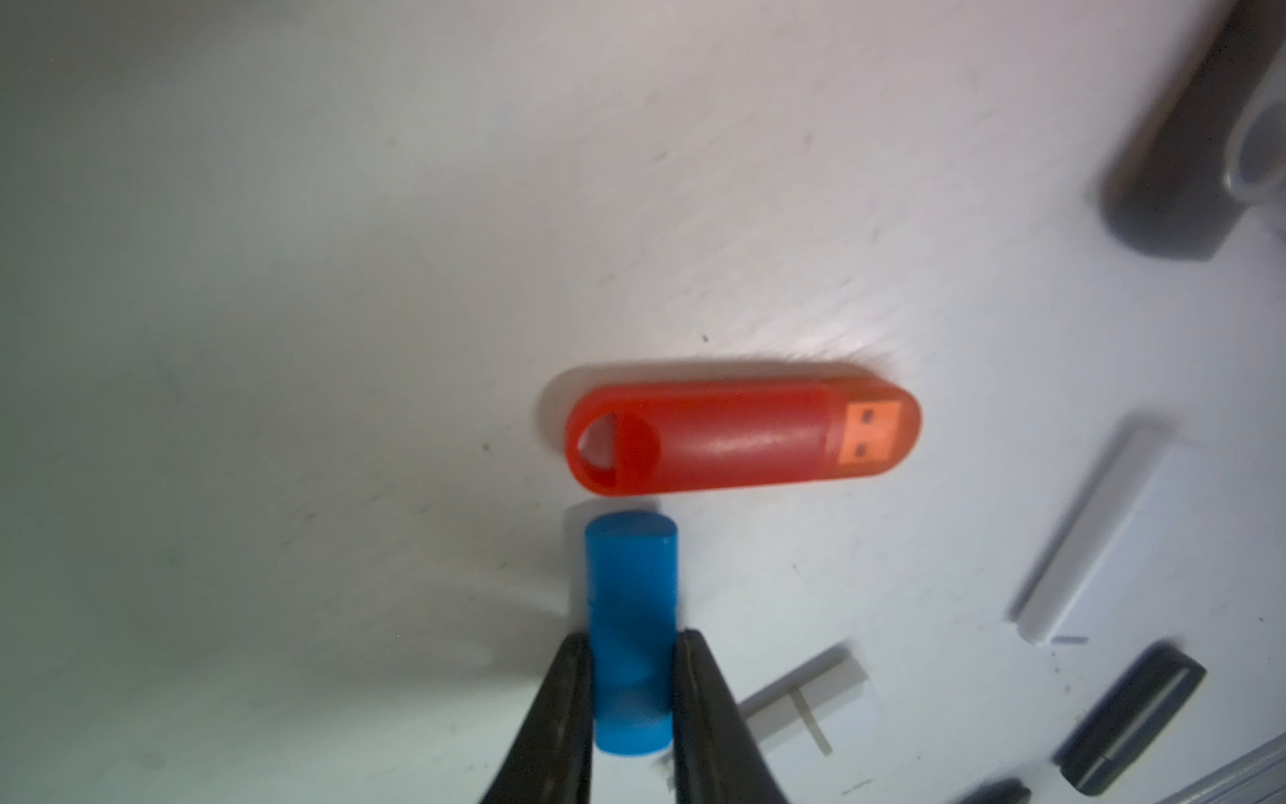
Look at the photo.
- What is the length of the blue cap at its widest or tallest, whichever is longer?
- Approx. 4.9 centimeters
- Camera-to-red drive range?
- Approx. 7.5 centimeters
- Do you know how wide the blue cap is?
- Approx. 1.7 centimeters
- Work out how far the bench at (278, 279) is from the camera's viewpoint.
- Approx. 6.2 centimeters
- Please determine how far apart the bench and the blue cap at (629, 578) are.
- Approx. 6.9 centimeters
